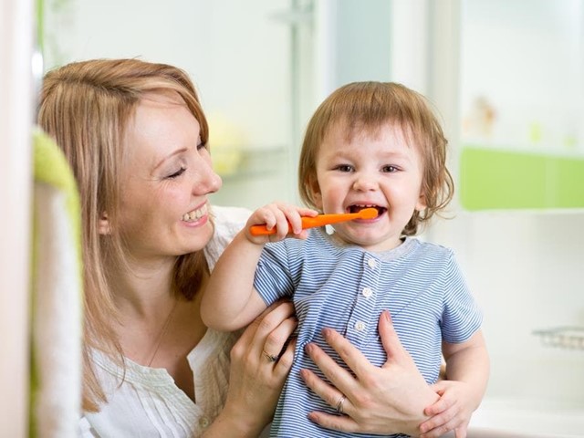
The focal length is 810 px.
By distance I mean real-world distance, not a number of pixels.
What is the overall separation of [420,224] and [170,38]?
163 centimetres

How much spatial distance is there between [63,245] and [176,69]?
0.66 meters

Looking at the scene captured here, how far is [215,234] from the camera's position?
1305 millimetres

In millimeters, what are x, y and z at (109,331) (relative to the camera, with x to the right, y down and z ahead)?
(-266, 164, 1183)

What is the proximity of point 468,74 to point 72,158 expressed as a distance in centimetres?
145

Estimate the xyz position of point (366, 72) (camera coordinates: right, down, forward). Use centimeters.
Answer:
(22, -43, 240)

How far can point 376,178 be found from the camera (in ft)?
3.63

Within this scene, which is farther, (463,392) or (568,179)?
(568,179)

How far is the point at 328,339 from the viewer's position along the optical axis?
1.07m

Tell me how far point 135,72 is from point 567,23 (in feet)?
4.74

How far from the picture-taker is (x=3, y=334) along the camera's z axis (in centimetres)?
59

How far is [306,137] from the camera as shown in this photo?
123 cm

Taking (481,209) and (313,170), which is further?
(481,209)

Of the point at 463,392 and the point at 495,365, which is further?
the point at 495,365

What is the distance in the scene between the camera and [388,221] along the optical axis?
1124 millimetres

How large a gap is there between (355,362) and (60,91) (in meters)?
0.57

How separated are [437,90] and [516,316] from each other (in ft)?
2.22

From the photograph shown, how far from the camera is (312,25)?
2561mm

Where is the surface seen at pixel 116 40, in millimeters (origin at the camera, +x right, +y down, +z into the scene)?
(-585, -594, 2715)

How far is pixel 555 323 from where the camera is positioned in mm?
2203

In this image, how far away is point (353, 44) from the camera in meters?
2.43
